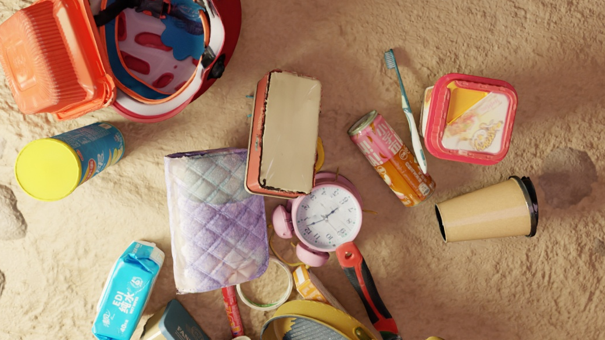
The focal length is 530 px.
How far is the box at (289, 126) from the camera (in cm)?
73.4
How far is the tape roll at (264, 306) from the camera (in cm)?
82.1
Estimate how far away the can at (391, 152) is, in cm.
78.8
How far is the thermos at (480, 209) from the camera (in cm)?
79.4
